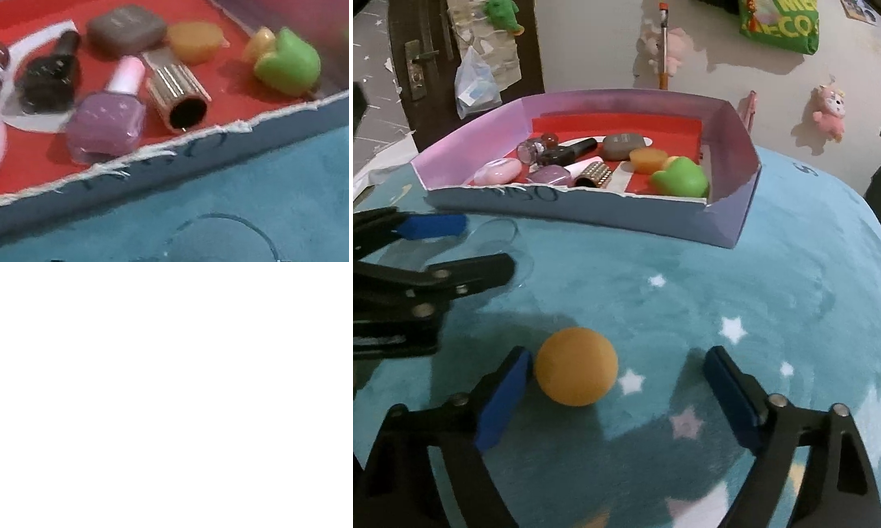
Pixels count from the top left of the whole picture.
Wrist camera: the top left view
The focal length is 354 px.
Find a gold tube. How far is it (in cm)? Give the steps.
Location: (176, 91)
Edges: (152, 99), (193, 75)
Apparent size = √((193 − 152)² + (99 − 75)²) = 48 px
Physical size ≈ 2.5 cm
Depth = focal length × physical size ÷ apparent size = 354 × 2.5 ÷ 48 = 18.4 cm
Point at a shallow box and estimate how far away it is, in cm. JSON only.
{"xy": [116, 176], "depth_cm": 12.7}
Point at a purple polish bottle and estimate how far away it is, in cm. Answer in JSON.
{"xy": [109, 113], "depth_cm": 16.3}
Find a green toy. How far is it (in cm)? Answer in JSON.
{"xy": [286, 59], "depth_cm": 18.8}
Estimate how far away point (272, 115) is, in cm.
14.0
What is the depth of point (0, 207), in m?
0.11
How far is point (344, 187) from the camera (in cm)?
16.8
